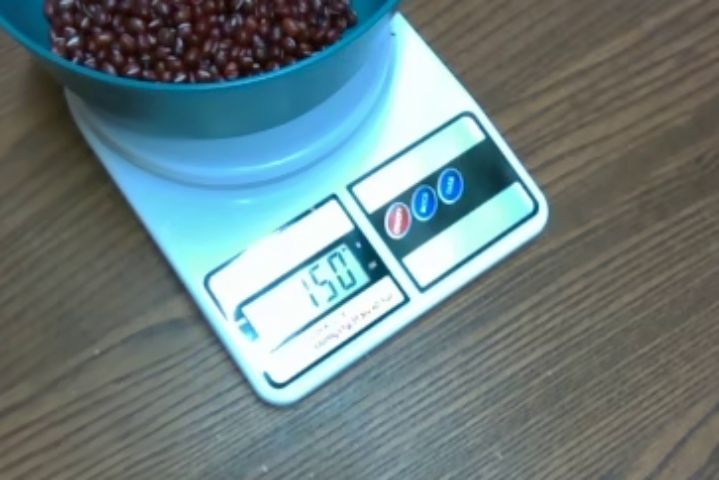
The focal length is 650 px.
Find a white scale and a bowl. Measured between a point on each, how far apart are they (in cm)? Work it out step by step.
White scale: pixel (325, 221), depth: about 27.1 cm
Bowl: pixel (234, 108), depth: about 21.5 cm
Gap in the image plane: about 4.3 cm
Depth gap = 27.1 - 21.5 = 5.6 cm
Straight-line distance = sqrt(gap in the image plane^2 + depth gap^2) = sqrt(4.3^2 + 5.6^2) = 7.1 cm
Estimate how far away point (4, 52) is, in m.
0.31
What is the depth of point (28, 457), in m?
0.27
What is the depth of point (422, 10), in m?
0.32
